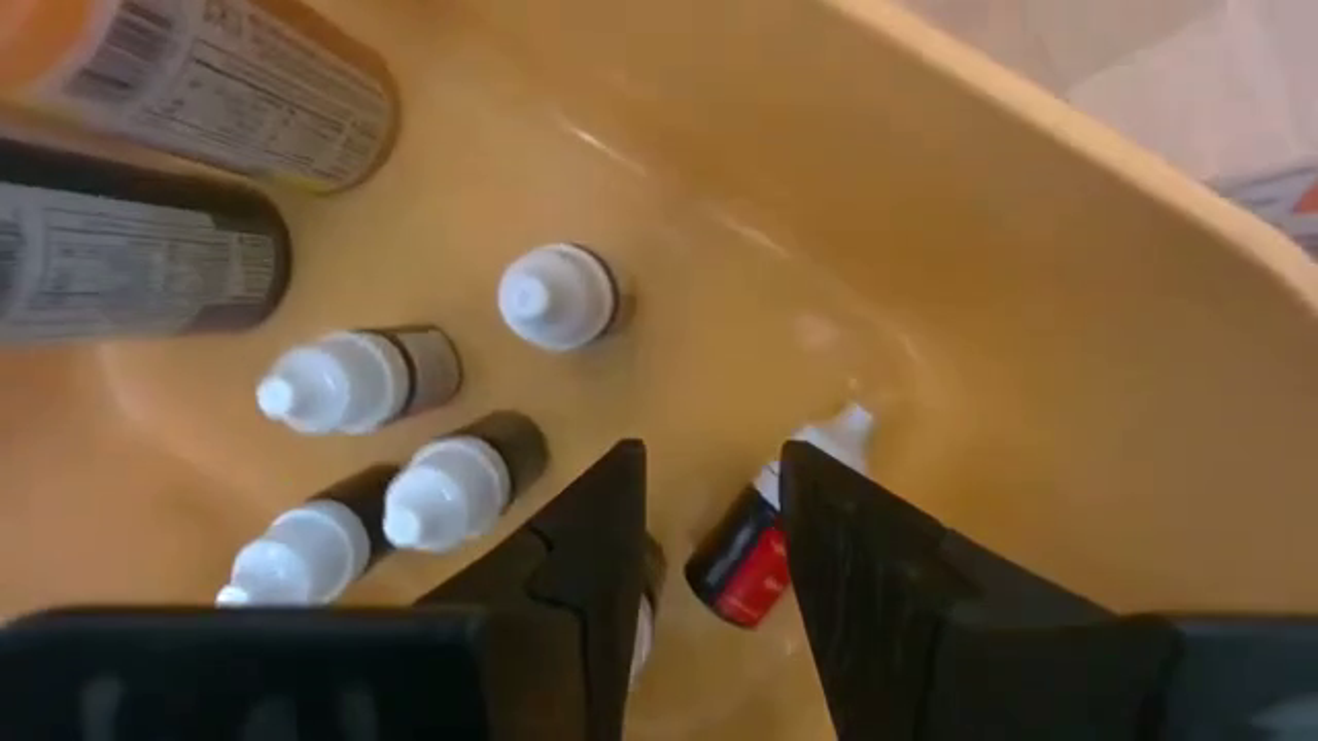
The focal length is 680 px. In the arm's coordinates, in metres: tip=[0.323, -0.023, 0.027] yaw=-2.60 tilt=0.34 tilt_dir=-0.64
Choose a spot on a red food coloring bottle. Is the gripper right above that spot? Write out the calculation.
Red food coloring bottle: pixel (746, 567)
Going straight down, the gripper lands at: (728, 446)
Gap right in the image ≈ 0.003 m
Gap up in the image ≈ -0.022 m
Image right, in the arm's axes = (cos(yaw), sin(yaw)) = (cos(-2.60), sin(-2.60)) = (-0.857, -0.516)
Image up, in the arm's axes = (-sin(yaw), cos(yaw)) = (0.516, -0.857)
Move = gap right × image right + gap up × image up = 0.003 × (-0.857, -0.516) + (-0.022) × (0.516, -0.857) = (-0.014, 0.017) m
Goal = tip + move = (0.323, -0.023) + (-0.014, 0.017) = (0.309, -0.006) m
Length of the move = √((-0.014)² + 0.017²) = 0.022 m
Lined up (within 0.02 m)? 0.022 ≥ 0.02, so no
